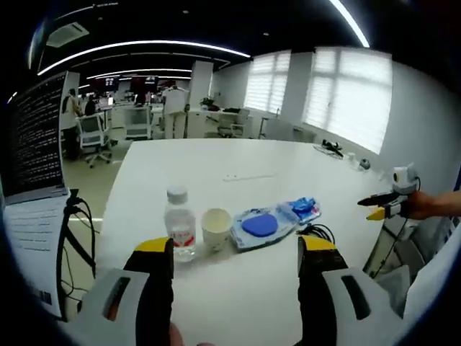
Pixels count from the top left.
The paper cup is approximately 5.3 cm in width.
